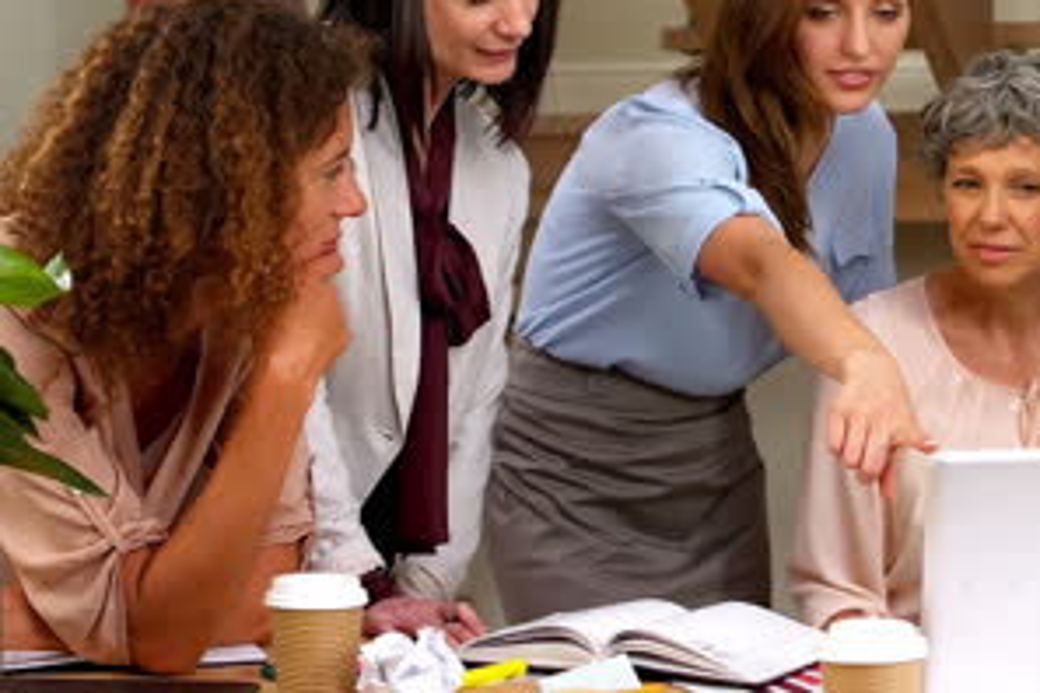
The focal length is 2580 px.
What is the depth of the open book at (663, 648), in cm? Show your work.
Opposite edges: (495, 630), (819, 659)
True size across the line of sight ~ 27.1 cm
Size in pixels = sqrt((819 - 495)**2 + (659 - 630)**2) = 325 px
Distance = focal length * true size / size in pixels = 2580 * 27.1 / 325 = 215.1 cm
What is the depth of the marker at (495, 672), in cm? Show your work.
Opposite edges: (461, 680), (529, 666)
True size across the line of sight ~ 5.6 cm
Size in pixels = sqrt((529 - 461)**2 + (680 - 666)**2) = 69 px
Distance = focal length * true size / size in pixels = 2580 * 5.6 / 69 = 209.4 cm
